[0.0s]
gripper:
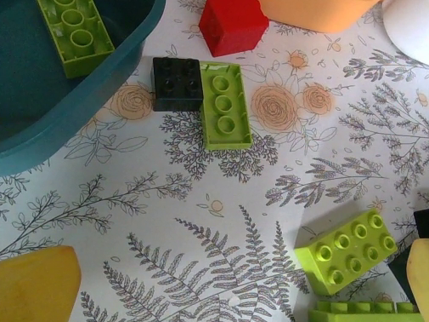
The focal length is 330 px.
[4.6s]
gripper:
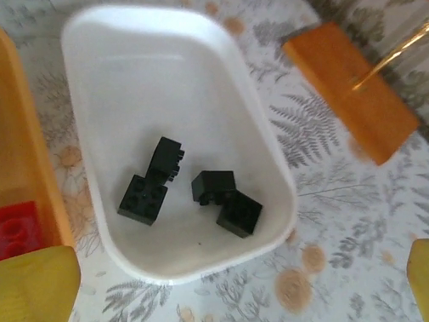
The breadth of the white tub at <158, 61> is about 6.4 inches.
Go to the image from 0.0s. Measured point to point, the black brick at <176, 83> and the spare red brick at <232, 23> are 2.4 inches apart.
